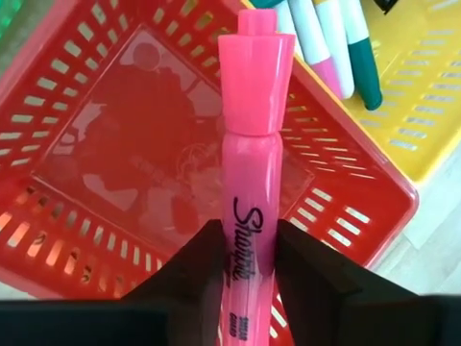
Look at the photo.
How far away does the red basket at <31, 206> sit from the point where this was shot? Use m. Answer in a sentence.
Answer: It's roughly 0.134 m from the lens.
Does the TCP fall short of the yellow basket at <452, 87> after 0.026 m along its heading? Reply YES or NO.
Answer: YES
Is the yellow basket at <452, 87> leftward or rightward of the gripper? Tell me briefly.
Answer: My answer: right.
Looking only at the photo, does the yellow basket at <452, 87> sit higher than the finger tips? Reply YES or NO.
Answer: YES.
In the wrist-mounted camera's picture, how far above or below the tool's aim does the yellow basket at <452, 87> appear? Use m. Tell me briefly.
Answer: 0.045 m up in the wrist view.
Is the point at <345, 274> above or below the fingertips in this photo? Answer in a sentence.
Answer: The point at <345, 274> appears below the fingertips in the photo.
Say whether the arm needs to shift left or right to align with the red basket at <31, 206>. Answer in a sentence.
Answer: The answer is left.
